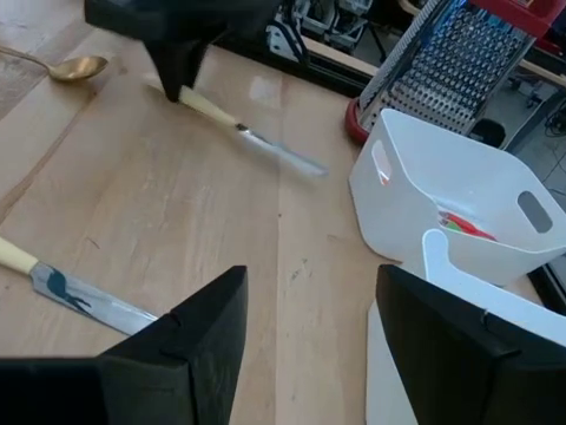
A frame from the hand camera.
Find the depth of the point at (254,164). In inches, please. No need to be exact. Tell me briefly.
That's 15 inches.

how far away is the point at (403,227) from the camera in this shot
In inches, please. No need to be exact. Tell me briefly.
Estimated at 13 inches.

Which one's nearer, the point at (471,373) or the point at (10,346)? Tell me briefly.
The nearer one is the point at (471,373).

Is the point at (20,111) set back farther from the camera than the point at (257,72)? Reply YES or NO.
NO

